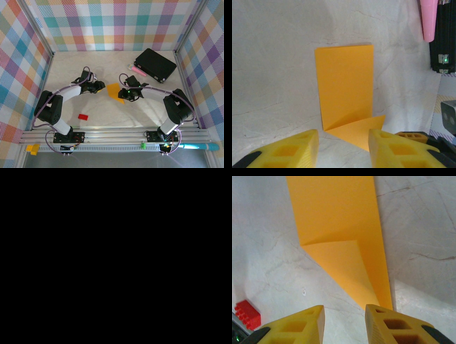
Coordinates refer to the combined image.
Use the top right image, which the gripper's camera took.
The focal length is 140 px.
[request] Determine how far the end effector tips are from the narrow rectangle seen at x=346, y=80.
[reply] 9.9 cm.
